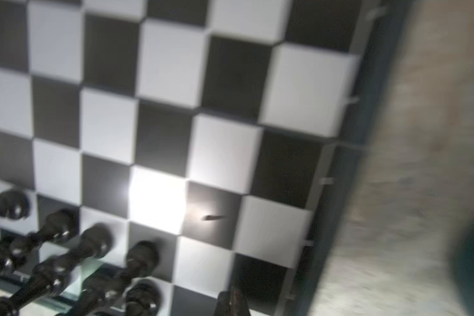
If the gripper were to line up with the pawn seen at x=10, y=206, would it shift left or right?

left

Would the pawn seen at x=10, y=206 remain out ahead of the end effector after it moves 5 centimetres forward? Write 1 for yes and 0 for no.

0

